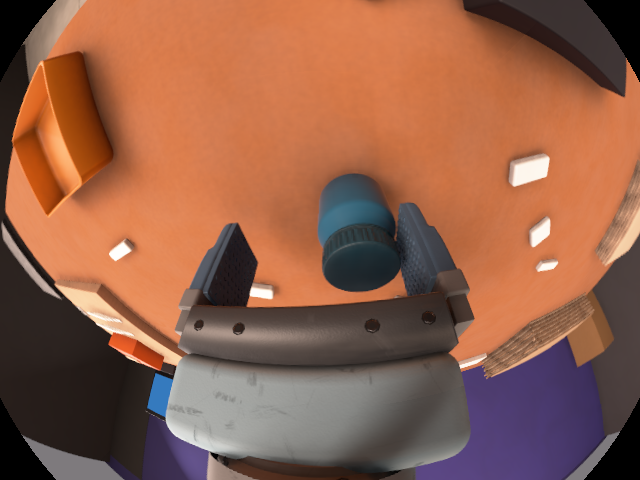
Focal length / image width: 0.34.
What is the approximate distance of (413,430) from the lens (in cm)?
3.4

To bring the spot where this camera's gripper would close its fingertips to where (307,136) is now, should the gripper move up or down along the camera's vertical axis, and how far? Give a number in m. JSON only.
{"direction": "up", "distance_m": 0.062}

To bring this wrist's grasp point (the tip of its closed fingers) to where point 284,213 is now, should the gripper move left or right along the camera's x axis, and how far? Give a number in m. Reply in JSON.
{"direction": "left", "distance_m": 0.027}

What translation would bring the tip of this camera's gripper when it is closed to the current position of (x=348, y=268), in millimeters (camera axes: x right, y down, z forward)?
(14, 16, -26)

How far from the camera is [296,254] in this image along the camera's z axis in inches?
7.64

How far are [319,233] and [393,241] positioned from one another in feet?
0.142

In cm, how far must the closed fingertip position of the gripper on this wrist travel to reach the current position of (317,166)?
4.7

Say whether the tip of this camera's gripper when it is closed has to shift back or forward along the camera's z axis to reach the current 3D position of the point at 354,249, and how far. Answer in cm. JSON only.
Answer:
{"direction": "back", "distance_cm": 3.5}

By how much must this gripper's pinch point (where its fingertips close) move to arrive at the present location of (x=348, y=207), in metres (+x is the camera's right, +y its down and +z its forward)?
(0.015, -0.015, -0.021)

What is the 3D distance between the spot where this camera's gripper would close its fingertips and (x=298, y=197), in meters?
0.039

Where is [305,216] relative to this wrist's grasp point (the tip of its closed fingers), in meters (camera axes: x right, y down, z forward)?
(-0.011, -0.016, 0.033)

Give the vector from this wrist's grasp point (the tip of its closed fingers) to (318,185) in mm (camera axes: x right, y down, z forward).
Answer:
(-1, -36, 15)

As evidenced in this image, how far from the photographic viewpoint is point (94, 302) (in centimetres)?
29.9

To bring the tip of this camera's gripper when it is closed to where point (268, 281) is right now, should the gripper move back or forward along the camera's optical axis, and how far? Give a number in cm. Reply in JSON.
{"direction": "forward", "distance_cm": 9.3}

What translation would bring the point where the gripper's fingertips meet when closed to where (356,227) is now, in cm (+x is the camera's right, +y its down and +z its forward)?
(1.8, -0.4, -2.9)

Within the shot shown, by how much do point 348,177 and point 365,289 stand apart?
69 millimetres

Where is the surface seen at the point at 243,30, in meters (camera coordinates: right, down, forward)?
(-0.043, -0.117, 0.074)

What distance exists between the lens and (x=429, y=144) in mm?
120

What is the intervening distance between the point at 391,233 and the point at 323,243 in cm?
3.9

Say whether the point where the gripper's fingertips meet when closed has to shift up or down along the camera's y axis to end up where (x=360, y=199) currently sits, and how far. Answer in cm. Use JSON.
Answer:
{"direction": "up", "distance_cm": 1.9}
